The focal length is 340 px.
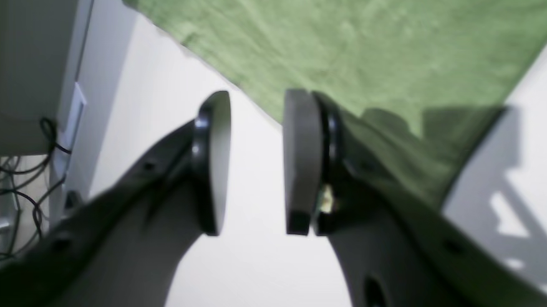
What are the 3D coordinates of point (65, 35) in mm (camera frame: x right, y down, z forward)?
(-395, -224, 623)

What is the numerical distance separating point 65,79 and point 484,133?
739 mm

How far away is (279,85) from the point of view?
280mm

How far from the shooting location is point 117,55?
0.510 meters

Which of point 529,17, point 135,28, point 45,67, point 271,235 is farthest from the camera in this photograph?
point 45,67

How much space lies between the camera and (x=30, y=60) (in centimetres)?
61.4

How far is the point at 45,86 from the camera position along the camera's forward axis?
66.4cm

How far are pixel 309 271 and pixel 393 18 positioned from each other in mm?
196

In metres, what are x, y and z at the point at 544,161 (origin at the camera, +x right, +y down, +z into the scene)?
(0.130, 0.004, 0.164)

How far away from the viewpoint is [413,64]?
0.203 metres

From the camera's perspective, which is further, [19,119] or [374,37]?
[19,119]

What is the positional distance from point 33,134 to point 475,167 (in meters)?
0.820

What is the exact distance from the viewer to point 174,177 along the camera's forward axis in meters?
0.084

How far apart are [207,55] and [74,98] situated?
44.2 cm

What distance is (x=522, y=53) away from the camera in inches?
6.53

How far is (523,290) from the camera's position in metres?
0.053

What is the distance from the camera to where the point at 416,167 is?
205mm

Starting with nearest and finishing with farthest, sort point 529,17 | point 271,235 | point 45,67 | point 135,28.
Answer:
point 529,17
point 271,235
point 135,28
point 45,67

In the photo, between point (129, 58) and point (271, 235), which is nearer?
point (271, 235)

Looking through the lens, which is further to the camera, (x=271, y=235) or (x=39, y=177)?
(x=39, y=177)

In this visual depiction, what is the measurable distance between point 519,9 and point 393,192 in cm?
15.2

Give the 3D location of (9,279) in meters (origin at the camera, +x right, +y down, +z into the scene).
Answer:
(-0.042, 0.020, 0.053)

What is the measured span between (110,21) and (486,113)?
1.760ft
